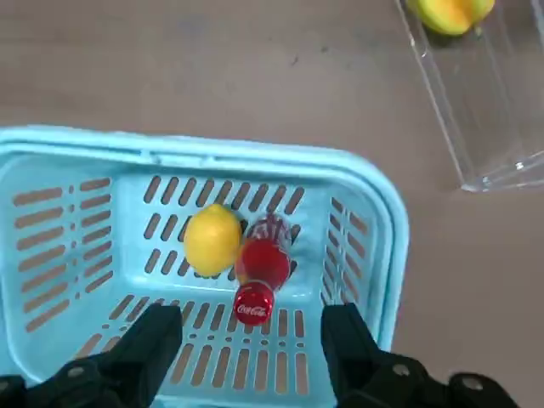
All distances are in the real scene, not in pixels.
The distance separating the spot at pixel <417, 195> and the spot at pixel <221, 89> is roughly 0.26 m.
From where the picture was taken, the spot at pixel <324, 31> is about 0.36 m away.
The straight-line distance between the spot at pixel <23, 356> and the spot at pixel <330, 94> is 0.39 m.
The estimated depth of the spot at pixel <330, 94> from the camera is 0.37 m.
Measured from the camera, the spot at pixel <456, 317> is 0.43 m away.
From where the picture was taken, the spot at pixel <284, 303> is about 0.42 m away.
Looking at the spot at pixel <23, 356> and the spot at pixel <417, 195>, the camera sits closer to the spot at pixel <23, 356>.
